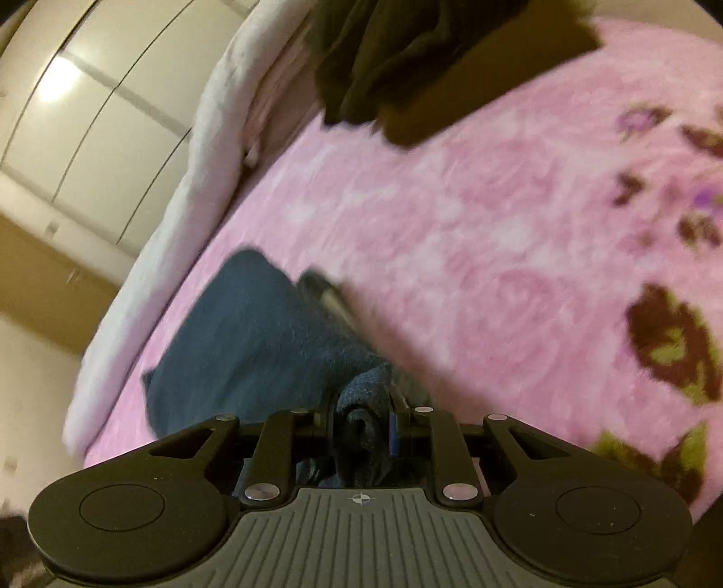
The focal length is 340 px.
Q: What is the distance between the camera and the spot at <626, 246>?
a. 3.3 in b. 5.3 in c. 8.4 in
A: b. 5.3 in
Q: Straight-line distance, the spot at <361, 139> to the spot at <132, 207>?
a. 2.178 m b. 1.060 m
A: a. 2.178 m
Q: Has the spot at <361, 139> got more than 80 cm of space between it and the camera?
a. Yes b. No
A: b. No
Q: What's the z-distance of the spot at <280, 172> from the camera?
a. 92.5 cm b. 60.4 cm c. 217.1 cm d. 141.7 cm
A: b. 60.4 cm
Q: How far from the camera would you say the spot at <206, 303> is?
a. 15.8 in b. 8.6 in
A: b. 8.6 in
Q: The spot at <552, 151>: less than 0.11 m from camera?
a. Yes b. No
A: b. No
